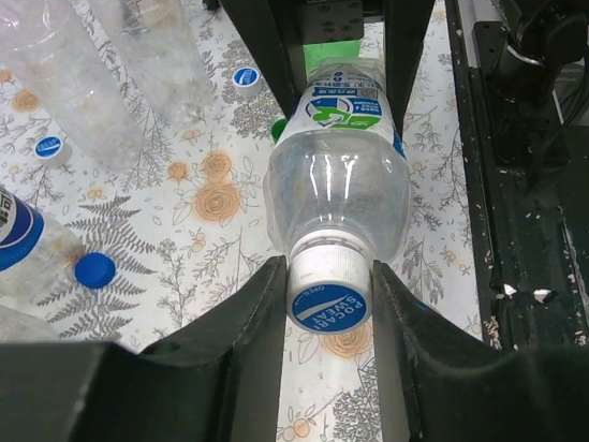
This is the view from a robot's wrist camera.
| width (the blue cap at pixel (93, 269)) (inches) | 1.3 |
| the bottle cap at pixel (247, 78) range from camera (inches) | 17.6 |
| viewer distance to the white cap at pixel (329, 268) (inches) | 5.3 |
